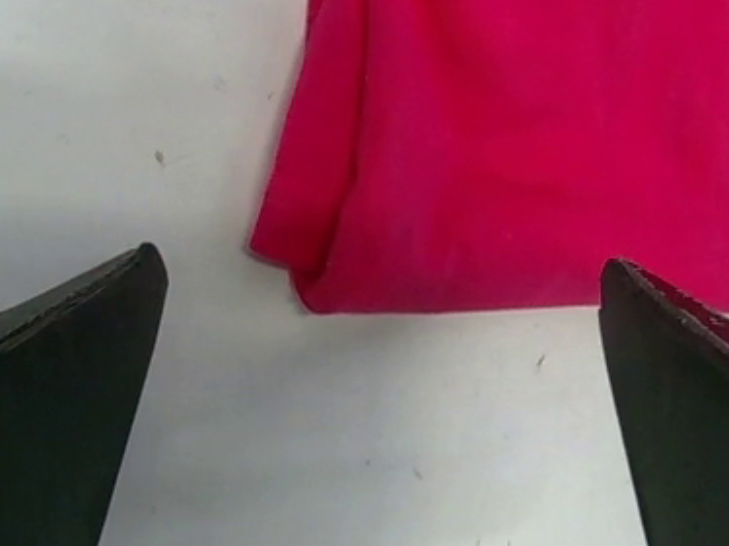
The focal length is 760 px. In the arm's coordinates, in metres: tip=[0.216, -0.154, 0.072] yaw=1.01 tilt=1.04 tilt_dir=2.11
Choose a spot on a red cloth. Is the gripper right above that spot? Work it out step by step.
Red cloth: pixel (574, 49)
Spot straight below the gripper: (243, 248)
Offset right in the image: about 0.098 m
Offset up in the image: about 0.059 m
Image right, in the arm's axes = (cos(yaw), sin(yaw)) = (cos(1.01), sin(1.01)) = (0.532, 0.847)
Image up, in the arm's axes = (-sin(yaw), cos(yaw)) = (-0.847, 0.532)
Move = offset right * image right + offset up * image up = 0.098 * (0.532, 0.847) + 0.059 * (-0.847, 0.532) = (0.002, 0.114) m
New position = tip + move = (0.216, -0.154) + (0.002, 0.114) = (0.218, -0.040) m
Distance to move = sqrt(0.002^2 + 0.114^2) = 0.114 m
Lined up (within 0.02 m)? 0.114 >= 0.02, so no
